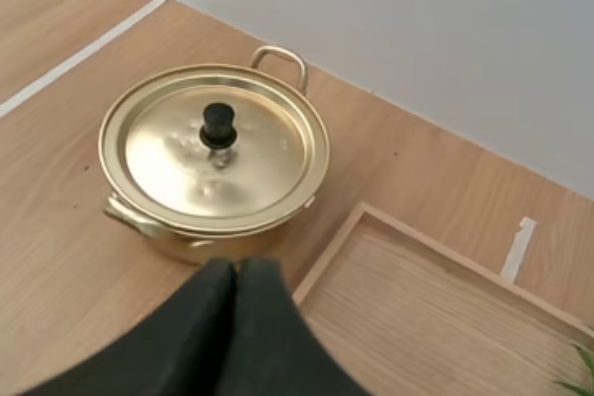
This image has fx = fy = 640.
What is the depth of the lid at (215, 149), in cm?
47.9
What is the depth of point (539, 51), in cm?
52.6
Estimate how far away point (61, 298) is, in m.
0.44
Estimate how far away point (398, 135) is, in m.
0.61
